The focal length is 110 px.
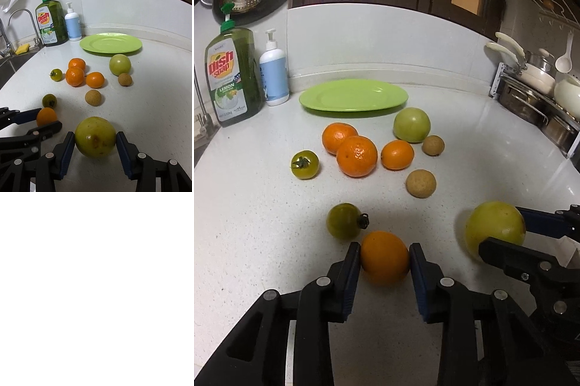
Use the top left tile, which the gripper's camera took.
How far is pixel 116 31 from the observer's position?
44.8 centimetres

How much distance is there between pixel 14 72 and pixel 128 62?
388 mm

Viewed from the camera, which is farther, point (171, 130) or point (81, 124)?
point (171, 130)

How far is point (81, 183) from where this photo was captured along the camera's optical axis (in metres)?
0.110

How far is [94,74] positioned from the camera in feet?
0.701

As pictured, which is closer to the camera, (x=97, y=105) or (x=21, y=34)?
(x=97, y=105)

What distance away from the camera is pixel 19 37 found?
1.835 feet

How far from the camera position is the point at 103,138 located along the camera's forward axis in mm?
101

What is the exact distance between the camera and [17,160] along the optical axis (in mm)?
58

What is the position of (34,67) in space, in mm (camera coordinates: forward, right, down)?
(330, -207, -100)

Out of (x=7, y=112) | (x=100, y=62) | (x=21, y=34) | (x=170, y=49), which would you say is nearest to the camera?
(x=7, y=112)

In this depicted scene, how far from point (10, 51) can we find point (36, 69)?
0.474 m

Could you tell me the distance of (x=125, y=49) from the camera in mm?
328

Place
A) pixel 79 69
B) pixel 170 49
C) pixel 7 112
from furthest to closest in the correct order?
1. pixel 170 49
2. pixel 79 69
3. pixel 7 112

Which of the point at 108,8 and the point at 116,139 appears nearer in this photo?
the point at 116,139

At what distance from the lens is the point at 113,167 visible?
123 mm

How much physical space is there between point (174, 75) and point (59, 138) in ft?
1.002

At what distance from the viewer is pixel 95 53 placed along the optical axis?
1.126 ft

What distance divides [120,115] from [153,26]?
1.530ft

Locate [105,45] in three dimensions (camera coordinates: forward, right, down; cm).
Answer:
(37.0, 3.5, -17.9)

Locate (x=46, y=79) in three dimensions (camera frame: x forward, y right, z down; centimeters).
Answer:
(26.9, -12.8, -4.5)

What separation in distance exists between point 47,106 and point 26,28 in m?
0.661

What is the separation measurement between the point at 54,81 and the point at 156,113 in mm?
233
